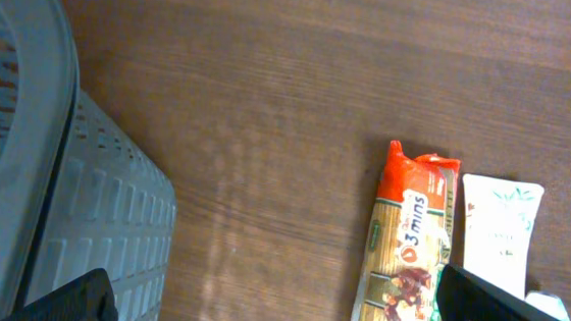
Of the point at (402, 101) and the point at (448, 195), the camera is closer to the point at (448, 195).
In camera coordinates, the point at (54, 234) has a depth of 139 mm.
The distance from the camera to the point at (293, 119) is 406 mm.
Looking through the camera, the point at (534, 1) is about 442 mm away.
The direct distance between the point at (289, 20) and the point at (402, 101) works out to 181 mm.
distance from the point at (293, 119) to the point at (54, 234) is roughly 300 mm
